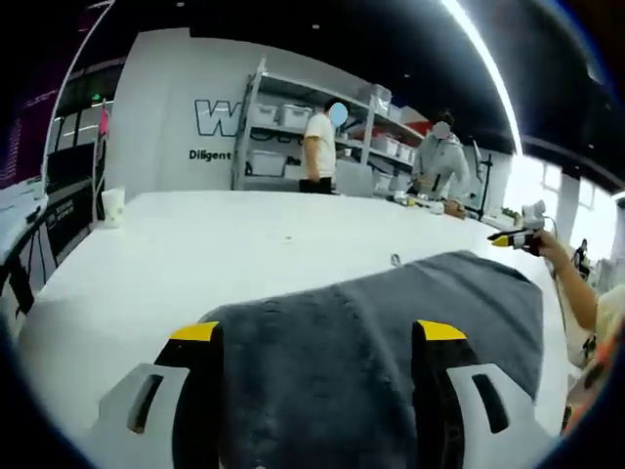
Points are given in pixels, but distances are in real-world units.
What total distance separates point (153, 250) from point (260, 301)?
0.760ft

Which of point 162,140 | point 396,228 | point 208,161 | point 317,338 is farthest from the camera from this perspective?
point 208,161

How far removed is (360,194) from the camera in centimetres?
222.8

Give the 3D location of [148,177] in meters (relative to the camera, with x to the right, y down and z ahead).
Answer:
(-1.880, -0.639, 1.688)

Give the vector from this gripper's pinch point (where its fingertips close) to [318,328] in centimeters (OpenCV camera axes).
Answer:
(0.5, 4.2, 6.4)

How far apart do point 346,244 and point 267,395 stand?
1.190 ft

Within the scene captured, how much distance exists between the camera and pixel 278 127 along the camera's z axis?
183.9 cm

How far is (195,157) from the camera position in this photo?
79.68 inches

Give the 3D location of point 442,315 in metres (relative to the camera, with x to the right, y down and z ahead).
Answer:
(0.173, 0.111, 0.230)

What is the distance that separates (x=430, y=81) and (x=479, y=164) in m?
2.003

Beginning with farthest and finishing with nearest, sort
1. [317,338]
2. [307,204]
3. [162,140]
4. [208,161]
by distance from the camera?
[208,161] > [162,140] > [307,204] > [317,338]

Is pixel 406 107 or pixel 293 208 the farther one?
pixel 406 107

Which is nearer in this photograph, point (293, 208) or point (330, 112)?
point (293, 208)

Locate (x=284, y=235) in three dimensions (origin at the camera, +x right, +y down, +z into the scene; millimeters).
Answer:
(-69, 3, 443)

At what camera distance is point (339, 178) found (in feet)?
6.927

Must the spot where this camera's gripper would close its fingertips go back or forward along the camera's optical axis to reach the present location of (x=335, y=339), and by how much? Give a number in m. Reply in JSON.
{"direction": "forward", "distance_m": 0.053}

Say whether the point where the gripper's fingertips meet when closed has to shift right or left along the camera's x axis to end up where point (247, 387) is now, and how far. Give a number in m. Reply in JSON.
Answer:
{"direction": "left", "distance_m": 0.047}

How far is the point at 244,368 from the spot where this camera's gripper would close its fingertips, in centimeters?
7.6

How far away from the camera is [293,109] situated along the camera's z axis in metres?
1.828

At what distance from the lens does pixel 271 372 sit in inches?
5.17

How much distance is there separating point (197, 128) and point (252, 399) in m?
2.619

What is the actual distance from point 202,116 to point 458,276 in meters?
2.675

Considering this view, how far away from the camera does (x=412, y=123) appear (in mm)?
3605

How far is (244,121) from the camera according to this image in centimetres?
204.7

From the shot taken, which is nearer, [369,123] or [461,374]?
[461,374]

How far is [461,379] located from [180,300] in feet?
1.034

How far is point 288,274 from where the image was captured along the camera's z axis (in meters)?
0.296
